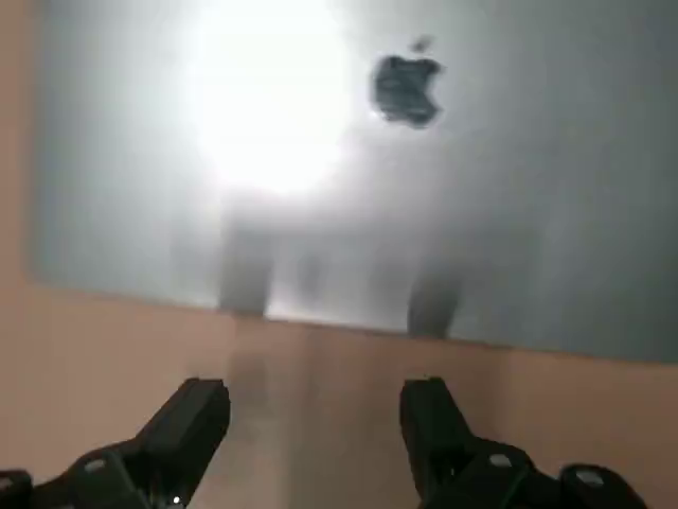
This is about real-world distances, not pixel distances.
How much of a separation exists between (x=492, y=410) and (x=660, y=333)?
87mm

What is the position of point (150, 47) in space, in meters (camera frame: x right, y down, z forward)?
(-0.080, -0.089, 0.170)

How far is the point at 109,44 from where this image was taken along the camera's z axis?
0.557 ft

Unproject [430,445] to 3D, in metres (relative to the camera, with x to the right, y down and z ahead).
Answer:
(0.021, 0.045, 0.098)

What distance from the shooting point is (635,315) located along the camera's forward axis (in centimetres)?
19.1

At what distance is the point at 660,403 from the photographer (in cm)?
19.7

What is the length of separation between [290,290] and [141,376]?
82 millimetres

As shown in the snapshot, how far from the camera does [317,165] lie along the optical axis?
178mm

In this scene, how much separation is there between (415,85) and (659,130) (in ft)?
0.362

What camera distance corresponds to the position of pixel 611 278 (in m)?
0.188

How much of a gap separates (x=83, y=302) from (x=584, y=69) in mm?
245

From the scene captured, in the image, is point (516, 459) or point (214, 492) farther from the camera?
point (214, 492)

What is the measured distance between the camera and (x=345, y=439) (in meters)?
0.196

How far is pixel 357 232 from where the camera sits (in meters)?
0.182

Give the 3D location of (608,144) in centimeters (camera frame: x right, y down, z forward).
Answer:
(11.8, -5.1, 18.0)

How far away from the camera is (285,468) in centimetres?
19.7

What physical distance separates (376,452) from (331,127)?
0.501 feet

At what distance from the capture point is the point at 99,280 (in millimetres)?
183

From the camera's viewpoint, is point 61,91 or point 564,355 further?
point 564,355

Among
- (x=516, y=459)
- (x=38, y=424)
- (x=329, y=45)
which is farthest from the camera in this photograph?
(x=38, y=424)

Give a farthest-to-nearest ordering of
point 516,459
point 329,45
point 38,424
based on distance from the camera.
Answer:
point 38,424 → point 329,45 → point 516,459

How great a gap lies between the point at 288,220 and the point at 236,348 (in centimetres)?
6.4

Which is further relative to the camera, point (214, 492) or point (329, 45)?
point (214, 492)
